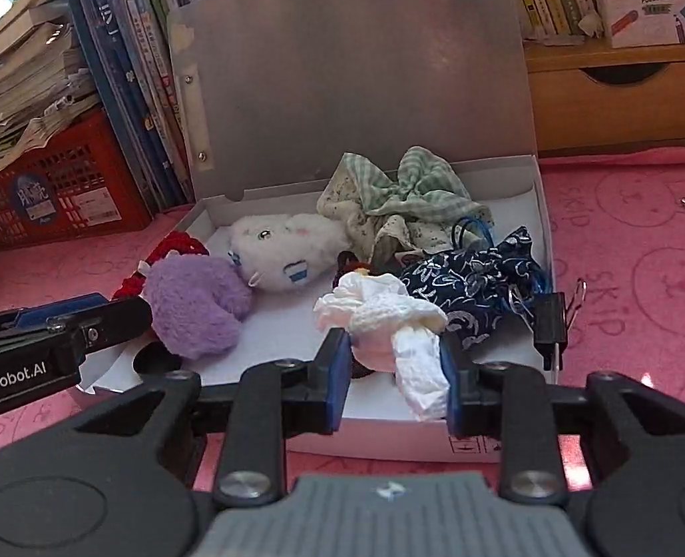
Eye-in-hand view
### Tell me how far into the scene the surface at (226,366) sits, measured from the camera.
Maybe 30.8 centimetres.

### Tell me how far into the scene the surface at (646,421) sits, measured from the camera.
Maybe 7.2 centimetres.

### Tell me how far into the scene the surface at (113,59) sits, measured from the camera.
Maybe 43.0 centimetres.

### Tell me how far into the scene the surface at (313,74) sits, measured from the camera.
Maybe 39.2 centimetres.

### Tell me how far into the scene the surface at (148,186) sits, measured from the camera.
Maybe 51.5 centimetres.

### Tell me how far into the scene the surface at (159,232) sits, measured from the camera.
Maybe 50.5 centimetres.

